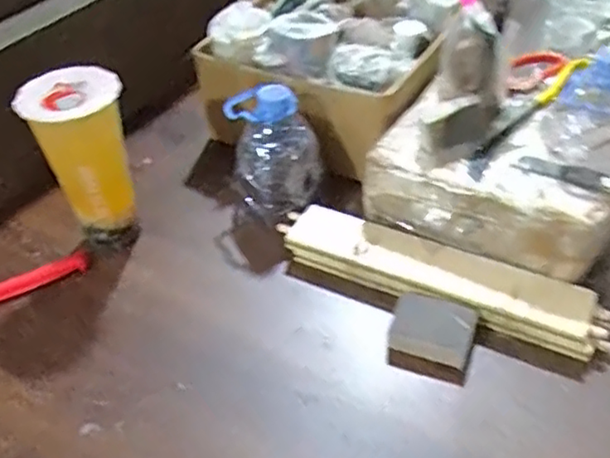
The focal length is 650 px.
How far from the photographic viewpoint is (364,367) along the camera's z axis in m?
0.57

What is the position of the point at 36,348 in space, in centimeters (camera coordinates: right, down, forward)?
(-24.3, 10.8, 58.2)

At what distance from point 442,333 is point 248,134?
0.27 meters

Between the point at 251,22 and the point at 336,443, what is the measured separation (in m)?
0.45

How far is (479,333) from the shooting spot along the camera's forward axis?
0.56m

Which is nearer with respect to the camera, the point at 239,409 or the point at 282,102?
the point at 239,409

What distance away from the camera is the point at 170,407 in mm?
547

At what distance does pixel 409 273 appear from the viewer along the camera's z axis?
0.62 meters

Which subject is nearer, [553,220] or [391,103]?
[553,220]

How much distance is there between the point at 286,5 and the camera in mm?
743

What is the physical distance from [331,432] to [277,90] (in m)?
0.32

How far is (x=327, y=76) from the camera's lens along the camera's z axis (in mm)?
666

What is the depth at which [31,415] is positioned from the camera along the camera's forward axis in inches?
21.43

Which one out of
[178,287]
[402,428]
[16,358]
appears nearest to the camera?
[402,428]

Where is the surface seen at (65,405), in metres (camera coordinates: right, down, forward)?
(-0.206, 0.151, 0.552)

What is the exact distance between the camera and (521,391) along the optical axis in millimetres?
539

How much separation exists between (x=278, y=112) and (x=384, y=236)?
0.16m

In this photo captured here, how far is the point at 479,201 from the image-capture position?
22.63 inches

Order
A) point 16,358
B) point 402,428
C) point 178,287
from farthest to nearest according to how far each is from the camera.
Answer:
point 178,287 → point 16,358 → point 402,428

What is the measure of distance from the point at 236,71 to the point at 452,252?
1.091 ft

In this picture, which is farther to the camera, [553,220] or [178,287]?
[178,287]

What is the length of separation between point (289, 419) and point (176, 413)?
0.313ft

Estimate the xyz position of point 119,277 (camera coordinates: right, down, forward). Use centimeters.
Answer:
(-18.5, 4.8, 64.4)
